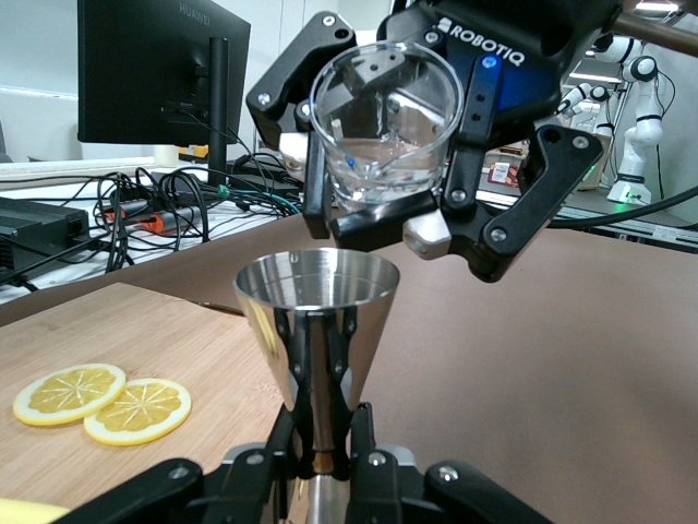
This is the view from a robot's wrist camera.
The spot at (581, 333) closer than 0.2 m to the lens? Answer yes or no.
No
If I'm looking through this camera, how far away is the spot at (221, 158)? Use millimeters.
967 mm
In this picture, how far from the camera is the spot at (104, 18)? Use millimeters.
695 mm
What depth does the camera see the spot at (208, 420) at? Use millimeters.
259 mm
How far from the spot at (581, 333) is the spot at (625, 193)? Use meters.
2.196 m
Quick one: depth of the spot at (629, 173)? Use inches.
90.3 in
